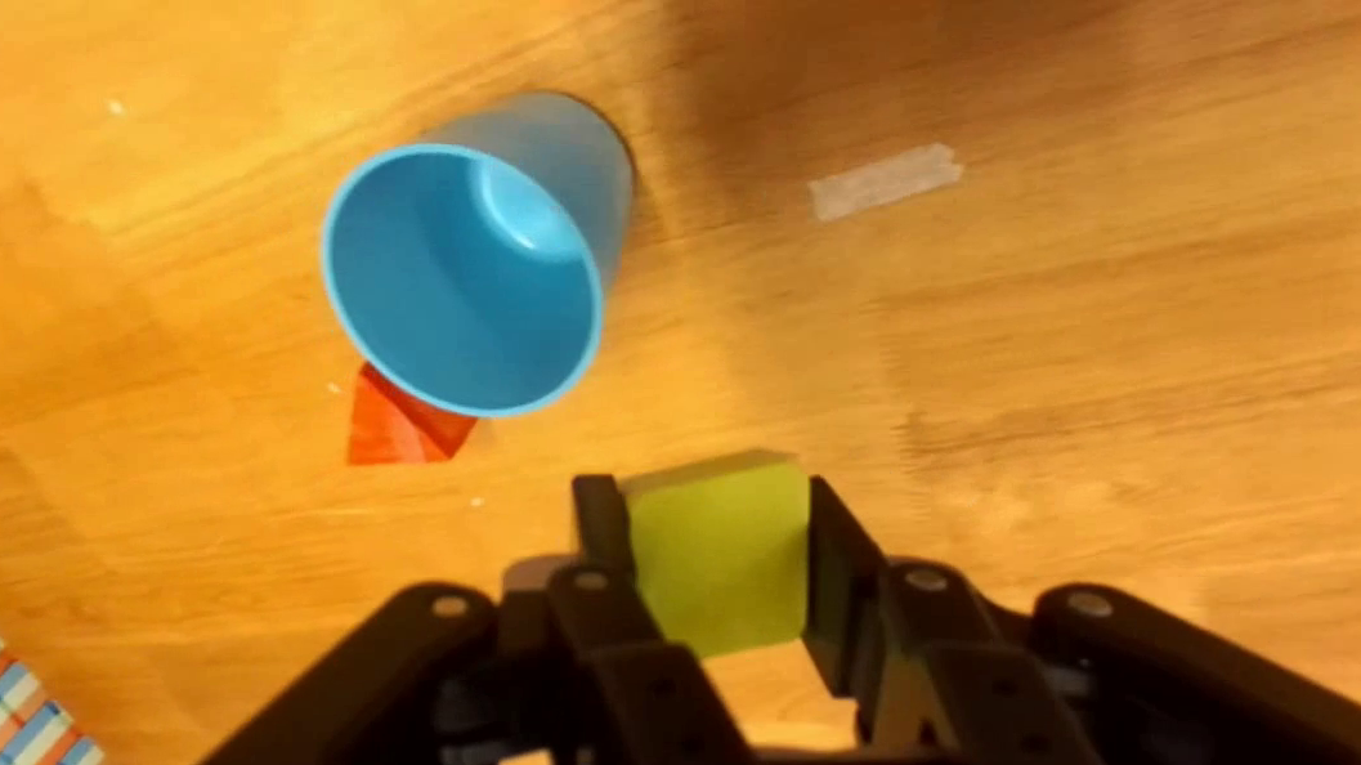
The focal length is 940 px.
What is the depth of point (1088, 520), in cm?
32.0
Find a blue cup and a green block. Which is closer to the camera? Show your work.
Blue cup: pixel (473, 233), depth ≈ 30.9 cm
Green block: pixel (720, 513), depth ≈ 15.1 cm
Comparison: 15.1 < 30.9
Closer to the camera: green block
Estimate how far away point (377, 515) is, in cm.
43.6
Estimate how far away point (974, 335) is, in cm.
29.6
